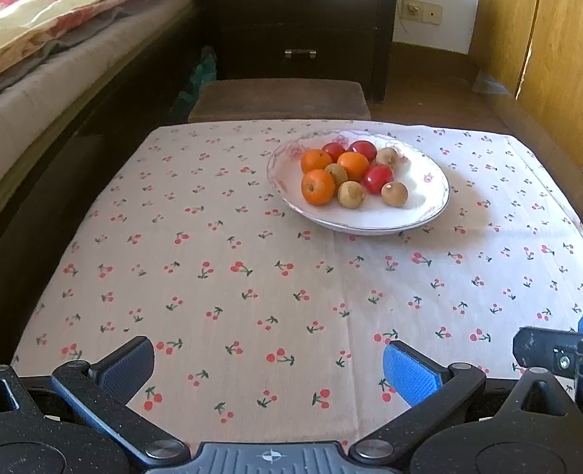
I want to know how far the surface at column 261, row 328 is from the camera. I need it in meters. 0.257 meters from the camera.
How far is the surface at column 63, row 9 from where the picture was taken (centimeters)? Close to 34.7 centimeters.
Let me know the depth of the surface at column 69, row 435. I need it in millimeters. Estimated at 54 millimeters.
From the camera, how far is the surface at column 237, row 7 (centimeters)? 86.9 centimeters from the camera.
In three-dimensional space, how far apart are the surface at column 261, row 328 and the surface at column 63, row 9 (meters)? Looks like 0.497 meters.
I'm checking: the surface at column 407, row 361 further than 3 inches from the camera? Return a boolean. True
